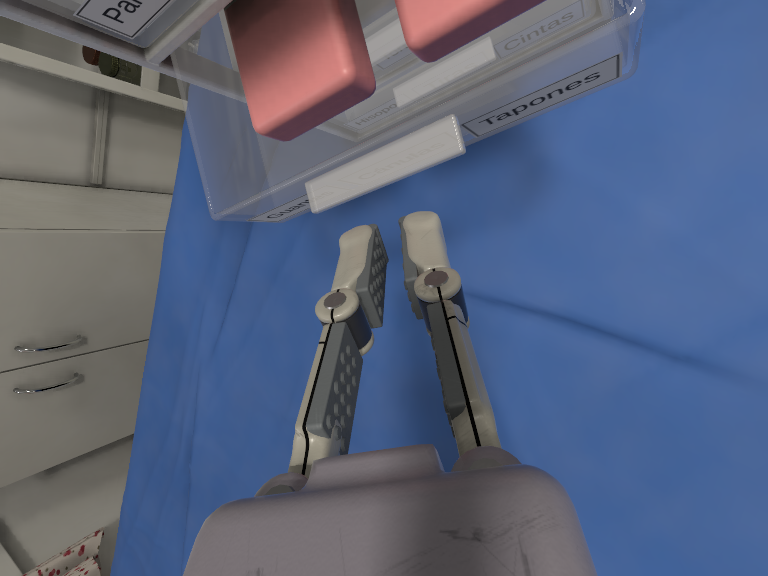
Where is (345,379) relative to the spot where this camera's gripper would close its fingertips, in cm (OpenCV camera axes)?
(-1.2, 2.8, -3.5)

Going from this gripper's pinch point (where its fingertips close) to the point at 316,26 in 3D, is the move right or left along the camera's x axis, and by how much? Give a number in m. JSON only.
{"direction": "left", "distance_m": 0.028}

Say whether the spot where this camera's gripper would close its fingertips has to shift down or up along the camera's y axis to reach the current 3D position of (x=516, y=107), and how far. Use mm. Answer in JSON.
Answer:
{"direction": "up", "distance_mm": 50}

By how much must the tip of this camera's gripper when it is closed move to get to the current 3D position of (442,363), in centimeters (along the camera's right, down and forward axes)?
(0.9, 2.2, -4.6)

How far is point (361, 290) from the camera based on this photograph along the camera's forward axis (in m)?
0.11

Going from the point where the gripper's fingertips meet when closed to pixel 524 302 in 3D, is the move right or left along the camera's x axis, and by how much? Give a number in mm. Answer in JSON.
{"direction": "right", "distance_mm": 87}

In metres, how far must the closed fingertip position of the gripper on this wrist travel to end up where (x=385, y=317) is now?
0.19

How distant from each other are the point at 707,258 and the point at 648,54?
0.373 feet

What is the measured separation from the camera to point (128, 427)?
3.738 ft

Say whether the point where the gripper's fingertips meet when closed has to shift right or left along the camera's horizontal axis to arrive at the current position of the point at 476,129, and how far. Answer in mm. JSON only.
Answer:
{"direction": "right", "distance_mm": 29}

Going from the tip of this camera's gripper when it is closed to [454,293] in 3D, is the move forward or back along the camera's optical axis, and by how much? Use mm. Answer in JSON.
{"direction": "back", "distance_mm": 29}

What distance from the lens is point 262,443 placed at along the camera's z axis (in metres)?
0.41

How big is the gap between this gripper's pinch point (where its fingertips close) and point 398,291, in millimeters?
184

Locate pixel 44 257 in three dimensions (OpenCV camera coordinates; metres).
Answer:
(-0.672, -0.060, 0.820)

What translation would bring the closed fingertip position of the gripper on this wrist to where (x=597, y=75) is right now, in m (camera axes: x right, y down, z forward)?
(0.060, -0.055, -0.008)

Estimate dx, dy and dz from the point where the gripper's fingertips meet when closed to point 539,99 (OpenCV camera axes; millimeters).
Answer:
(45, -52, -1)

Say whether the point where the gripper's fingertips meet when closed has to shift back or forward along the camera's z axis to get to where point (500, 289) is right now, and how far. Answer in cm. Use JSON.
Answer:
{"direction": "forward", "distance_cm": 14.3}

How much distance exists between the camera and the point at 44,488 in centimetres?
114.8

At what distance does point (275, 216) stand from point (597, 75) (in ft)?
0.44
